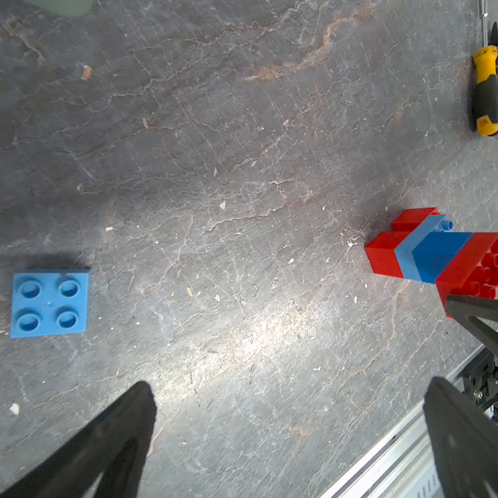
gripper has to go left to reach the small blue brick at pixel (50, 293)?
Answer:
yes
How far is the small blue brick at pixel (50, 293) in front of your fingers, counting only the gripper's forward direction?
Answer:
Approx. 2.4 in.
